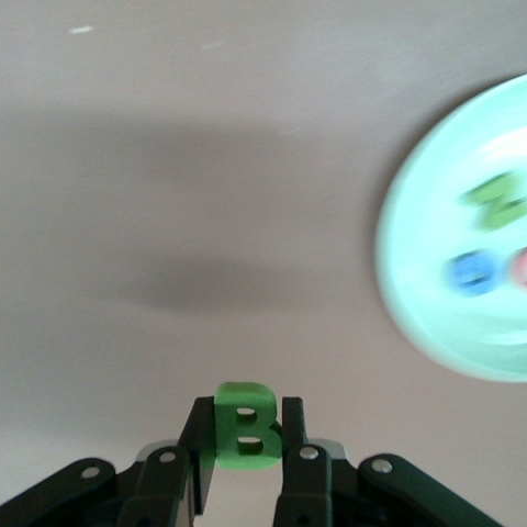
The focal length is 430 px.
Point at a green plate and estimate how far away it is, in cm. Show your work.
Pixel: (501, 233)
Endpoints: (500, 85), (500, 380)
Span in pixels = 380 − 85 = 295 px
True span ≈ 19.1 cm
Distance from the camera = focal length × true span / span in pixels = 430 × 19.1 / 295 = 27.8 cm
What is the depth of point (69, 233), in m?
0.304
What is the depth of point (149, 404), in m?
0.349
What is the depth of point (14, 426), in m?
0.369
